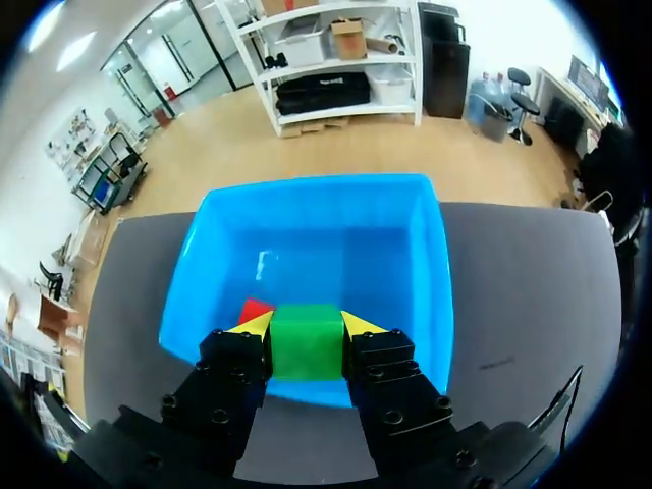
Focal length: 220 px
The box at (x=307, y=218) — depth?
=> 0.22 m
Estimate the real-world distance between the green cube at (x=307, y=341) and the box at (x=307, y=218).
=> 0.15 m
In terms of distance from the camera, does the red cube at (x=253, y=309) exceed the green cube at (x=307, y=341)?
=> yes
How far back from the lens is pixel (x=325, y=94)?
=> 1.30 m
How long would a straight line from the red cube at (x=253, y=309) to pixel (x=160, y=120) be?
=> 4.27 m
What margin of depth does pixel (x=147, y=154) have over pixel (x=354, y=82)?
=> 1.25 m
